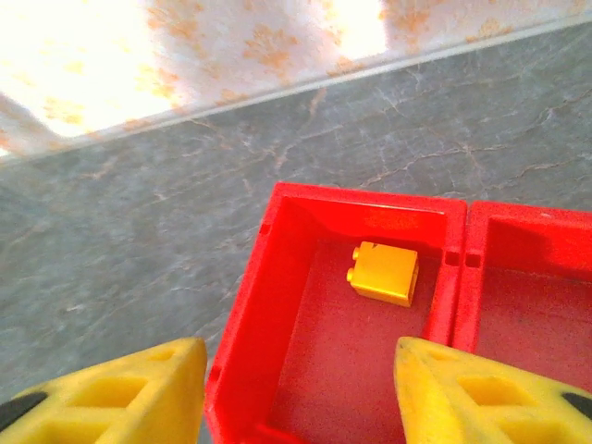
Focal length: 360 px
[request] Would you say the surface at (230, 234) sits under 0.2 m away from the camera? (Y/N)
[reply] N
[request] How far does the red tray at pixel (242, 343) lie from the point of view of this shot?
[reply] around 21.4 cm
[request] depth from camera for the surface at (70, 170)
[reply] around 46.4 cm
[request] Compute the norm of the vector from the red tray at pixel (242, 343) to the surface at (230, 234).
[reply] around 13.9 cm
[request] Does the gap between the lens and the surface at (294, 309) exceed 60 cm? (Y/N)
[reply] N
